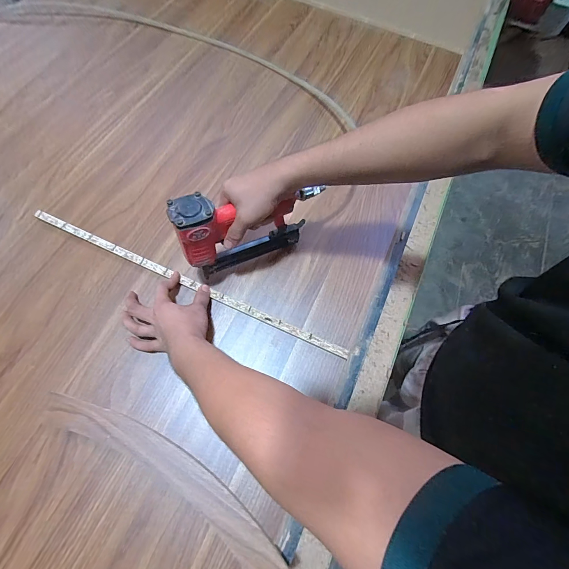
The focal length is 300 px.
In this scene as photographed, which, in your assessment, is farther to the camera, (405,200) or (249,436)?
(405,200)

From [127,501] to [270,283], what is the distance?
15.80 inches

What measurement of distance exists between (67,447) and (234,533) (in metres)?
0.279

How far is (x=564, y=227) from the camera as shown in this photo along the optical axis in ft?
5.305

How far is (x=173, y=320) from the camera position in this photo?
44.9cm

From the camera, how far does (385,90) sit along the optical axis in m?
0.824

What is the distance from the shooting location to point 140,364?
0.510m

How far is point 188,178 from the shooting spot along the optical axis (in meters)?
0.664

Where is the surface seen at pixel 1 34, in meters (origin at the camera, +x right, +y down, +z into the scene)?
(-0.752, -0.663, 0.800)

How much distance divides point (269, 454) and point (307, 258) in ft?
1.381

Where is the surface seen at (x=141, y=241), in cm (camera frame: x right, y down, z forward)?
(-28.6, -8.6, 60.3)

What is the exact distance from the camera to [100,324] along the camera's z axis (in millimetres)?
530

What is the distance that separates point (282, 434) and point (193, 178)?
591 mm

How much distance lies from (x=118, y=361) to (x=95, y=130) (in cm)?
54.7

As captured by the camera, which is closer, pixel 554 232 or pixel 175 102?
pixel 175 102

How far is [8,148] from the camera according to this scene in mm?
654

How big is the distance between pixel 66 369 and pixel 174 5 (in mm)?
1097

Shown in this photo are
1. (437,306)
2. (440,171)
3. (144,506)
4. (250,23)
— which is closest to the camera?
(440,171)

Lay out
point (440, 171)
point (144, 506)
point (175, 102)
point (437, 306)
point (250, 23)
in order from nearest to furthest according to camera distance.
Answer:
1. point (440, 171)
2. point (144, 506)
3. point (175, 102)
4. point (250, 23)
5. point (437, 306)

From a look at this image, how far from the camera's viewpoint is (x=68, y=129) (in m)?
0.685

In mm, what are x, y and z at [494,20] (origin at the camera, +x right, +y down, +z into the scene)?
(849, -1068, 1248)

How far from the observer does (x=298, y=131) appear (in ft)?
2.456
